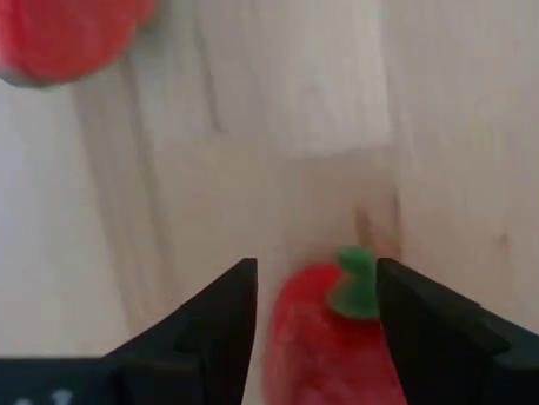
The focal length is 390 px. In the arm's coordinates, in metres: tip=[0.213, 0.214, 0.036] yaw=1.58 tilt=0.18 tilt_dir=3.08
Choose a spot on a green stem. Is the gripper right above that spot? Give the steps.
Green stem: at (354, 289)
Where the gripper would land: (309, 238)
Offset right in the picture ≈ 0.013 m
Offset up in the picture ≈ -0.010 m
Picture right, in the arm's axes = (cos(yaw), sin(yaw)) = (cos(1.58), sin(1.58)) = (-0.009, 1.000)
Picture up, in the arm's axes = (-sin(yaw), cos(yaw)) = (-1.000, -0.009)
Move = offset right × picture right + offset up × picture up = 0.013 × (-0.009, 1.000) + (-0.010) × (-1.000, -0.009) = (0.010, 0.013) m
Target = tip + move = (0.213, 0.214) + (0.010, 0.013) = (0.223, 0.227) m
Length of the move = √(0.010² + 0.013²) = 0.016 m
Lined up (within 0.02 m)? 0.016 < 0.02, so yes
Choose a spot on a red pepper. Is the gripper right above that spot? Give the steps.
Red pepper: at (328, 336)
Where the gripper would land: (309, 238)
Offset right in the picture ≈ 0.003 m
Offset up in the picture ≈ -0.021 m
Picture right, in the arm's axes = (cos(yaw), sin(yaw)) = (cos(1.58), sin(1.58)) = (-0.009, 1.000)
Picture up, in the arm's axes = (-sin(yaw), cos(yaw)) = (-1.000, -0.009)
Move = offset right × picture right + offset up × picture up = 0.003 × (-0.009, 1.000) + (-0.021) × (-1.000, -0.009) = (0.021, 0.003) m
Target = tip + move = (0.213, 0.214) + (0.021, 0.003) = (0.234, 0.217) m
Length of the move = √(0.021² + 0.003²) = 0.021 m
Lined up (within 0.02 m)? 0.021 ≥ 0.02, so no
